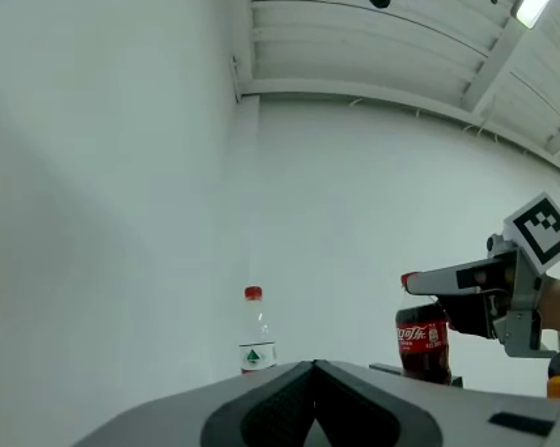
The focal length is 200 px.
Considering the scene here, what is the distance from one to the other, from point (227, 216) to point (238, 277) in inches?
10.84

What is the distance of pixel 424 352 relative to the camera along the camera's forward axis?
0.157 metres

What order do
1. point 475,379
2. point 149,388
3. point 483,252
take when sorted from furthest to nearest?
1. point 483,252
2. point 475,379
3. point 149,388

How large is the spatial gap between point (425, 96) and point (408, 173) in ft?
3.204

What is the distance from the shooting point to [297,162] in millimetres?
1078

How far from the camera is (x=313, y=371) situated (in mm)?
87

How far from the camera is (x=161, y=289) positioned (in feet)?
1.334

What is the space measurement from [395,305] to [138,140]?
0.987 m

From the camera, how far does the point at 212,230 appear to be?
0.779m

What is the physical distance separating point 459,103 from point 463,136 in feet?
1.048

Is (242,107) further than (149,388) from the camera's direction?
Yes

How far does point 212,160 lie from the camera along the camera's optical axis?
2.772 ft

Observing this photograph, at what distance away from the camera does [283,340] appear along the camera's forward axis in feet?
2.108

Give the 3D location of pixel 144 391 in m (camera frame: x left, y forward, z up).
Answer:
(0.267, 0.254, -0.295)

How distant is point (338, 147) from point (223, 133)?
0.654m

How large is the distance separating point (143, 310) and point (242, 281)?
404mm

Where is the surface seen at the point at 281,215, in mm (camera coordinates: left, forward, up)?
(-8, 911, 39)

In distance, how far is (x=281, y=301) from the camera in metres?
0.717

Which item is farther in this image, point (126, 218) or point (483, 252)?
point (483, 252)

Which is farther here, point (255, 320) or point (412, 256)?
point (412, 256)

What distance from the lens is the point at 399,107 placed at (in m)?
1.431

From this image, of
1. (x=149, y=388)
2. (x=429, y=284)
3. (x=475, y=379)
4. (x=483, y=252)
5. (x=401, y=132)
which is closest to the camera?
(x=429, y=284)

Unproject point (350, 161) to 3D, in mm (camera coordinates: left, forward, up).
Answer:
(-393, 1095, 369)
